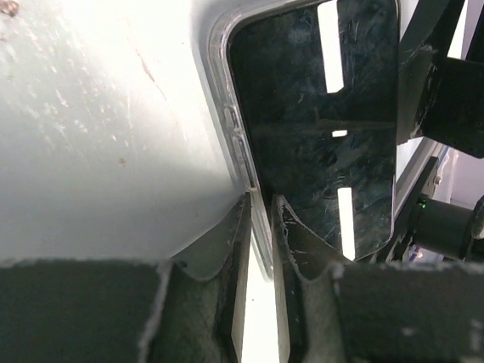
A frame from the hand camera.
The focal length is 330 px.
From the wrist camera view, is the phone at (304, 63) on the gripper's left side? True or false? false
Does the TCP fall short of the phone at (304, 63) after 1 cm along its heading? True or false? true
